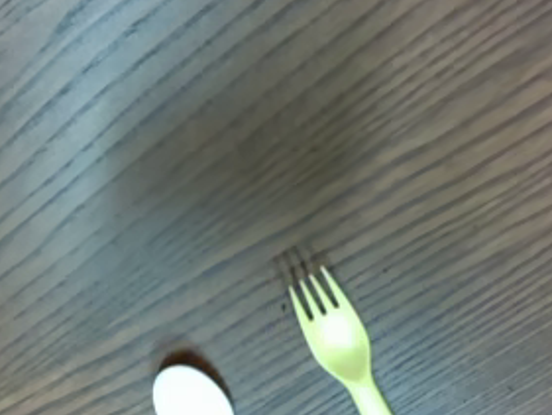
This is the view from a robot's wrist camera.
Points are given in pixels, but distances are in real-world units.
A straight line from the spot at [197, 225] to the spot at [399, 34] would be 11cm long.
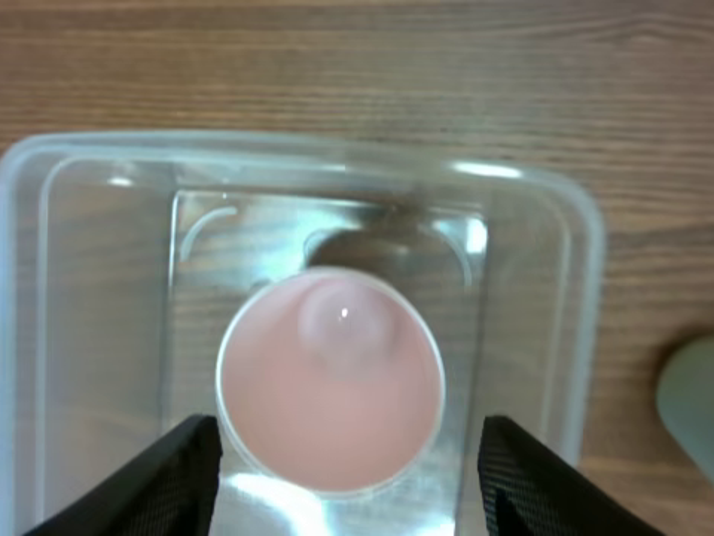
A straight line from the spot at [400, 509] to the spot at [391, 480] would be 12cm long.
